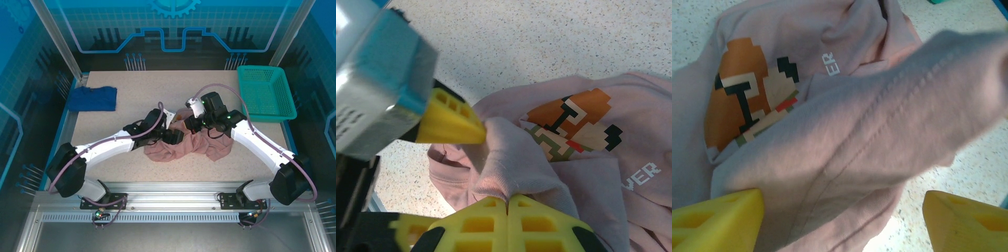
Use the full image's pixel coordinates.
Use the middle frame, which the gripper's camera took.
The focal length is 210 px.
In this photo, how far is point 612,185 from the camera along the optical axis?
18.9cm

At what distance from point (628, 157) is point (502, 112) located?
0.165 meters

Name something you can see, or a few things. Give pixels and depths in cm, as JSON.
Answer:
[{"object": "shirt", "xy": [509, 157], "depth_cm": 11.1}]

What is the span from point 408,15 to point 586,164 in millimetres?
493

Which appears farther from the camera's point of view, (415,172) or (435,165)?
(415,172)

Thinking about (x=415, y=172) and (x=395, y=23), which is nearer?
(x=395, y=23)

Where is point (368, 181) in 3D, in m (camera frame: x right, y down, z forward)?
(-0.085, 0.033, 0.127)

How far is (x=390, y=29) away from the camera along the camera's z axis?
0.072m

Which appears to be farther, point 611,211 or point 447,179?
point 447,179

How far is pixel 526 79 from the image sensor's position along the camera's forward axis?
1.059ft

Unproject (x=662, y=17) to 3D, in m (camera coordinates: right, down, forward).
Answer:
(0.220, -0.155, 0.284)

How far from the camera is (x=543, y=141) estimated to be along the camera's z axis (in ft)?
0.774

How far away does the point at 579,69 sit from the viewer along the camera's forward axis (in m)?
0.300

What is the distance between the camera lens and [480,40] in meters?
0.376

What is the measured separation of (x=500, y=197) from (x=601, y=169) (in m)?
0.151

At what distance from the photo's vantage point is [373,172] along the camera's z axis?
0.133 meters

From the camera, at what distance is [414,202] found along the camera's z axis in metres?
0.322

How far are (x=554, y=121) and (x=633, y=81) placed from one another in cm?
9.6
